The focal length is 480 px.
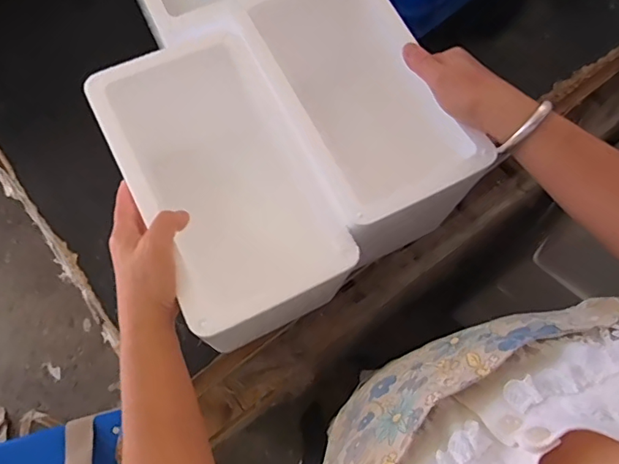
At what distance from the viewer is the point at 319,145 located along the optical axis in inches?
17.92

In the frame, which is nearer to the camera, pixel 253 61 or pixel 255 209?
pixel 253 61

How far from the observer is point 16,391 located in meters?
1.290

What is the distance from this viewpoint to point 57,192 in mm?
628

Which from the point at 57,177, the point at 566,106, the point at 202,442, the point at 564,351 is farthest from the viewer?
the point at 566,106

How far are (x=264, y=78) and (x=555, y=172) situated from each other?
0.286m

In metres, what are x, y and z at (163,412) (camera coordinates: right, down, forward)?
(-0.113, 0.139, 0.372)

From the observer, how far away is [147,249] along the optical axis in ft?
1.317

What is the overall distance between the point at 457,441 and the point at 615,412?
80mm

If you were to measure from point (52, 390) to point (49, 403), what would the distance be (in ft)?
0.113

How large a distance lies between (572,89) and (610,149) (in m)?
0.355

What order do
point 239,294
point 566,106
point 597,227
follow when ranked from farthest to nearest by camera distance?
point 566,106 → point 239,294 → point 597,227

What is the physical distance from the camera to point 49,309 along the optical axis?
135.0 cm

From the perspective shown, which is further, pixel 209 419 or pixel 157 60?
pixel 209 419

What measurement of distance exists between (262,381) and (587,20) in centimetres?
80.9

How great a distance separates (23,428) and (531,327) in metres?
1.346

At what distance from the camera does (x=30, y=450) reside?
1.065m

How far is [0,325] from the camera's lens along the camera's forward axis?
1.329m

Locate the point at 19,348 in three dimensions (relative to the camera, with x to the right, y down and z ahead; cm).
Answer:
(-79.9, 32.0, 132.1)

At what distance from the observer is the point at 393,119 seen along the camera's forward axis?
1.990ft

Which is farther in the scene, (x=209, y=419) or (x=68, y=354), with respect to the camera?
(x=68, y=354)

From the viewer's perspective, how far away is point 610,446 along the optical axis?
9.05 inches

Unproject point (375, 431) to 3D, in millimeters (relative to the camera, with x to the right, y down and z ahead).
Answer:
(43, 131, 319)
